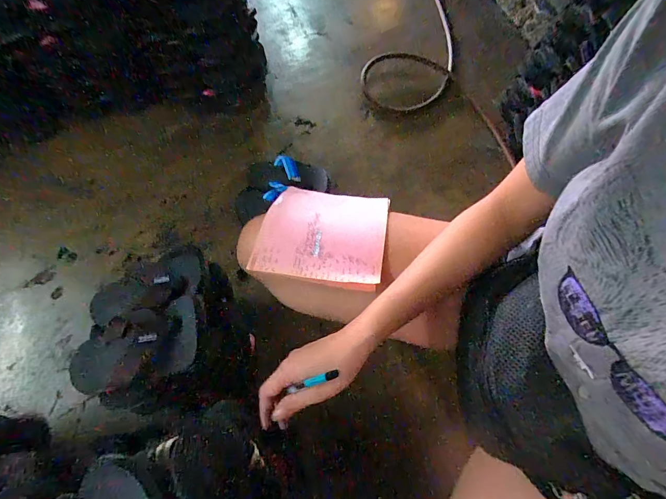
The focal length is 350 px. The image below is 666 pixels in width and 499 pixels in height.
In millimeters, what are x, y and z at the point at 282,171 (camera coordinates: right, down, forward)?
(-115, -176, 768)

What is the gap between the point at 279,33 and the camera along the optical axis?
0.991 metres

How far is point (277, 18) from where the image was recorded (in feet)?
3.317

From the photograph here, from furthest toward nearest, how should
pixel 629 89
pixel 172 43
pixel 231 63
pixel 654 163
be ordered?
pixel 231 63 > pixel 172 43 > pixel 629 89 > pixel 654 163

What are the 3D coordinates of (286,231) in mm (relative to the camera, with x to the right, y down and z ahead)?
(-62, -25, 449)

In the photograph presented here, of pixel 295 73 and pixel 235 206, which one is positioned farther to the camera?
pixel 295 73

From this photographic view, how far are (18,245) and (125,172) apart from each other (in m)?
0.260

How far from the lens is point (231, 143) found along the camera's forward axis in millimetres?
793

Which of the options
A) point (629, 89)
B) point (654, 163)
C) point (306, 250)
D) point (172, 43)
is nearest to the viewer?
point (654, 163)

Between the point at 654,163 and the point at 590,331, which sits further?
the point at 590,331

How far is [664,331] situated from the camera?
193 millimetres

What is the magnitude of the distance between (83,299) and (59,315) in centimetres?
5.4

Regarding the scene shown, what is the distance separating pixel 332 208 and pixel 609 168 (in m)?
0.337

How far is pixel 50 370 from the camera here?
0.639 m

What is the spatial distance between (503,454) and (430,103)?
0.805 metres

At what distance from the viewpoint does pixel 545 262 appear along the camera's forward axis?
26.0cm

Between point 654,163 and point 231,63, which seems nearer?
point 654,163

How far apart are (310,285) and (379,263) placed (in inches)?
3.50

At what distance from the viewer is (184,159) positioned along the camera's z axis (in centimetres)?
72.4

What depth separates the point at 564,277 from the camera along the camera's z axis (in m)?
0.241

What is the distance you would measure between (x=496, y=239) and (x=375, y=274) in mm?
138

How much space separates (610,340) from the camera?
0.693 feet

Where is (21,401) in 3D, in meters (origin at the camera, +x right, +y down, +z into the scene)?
(-0.553, 0.268, 0.610)
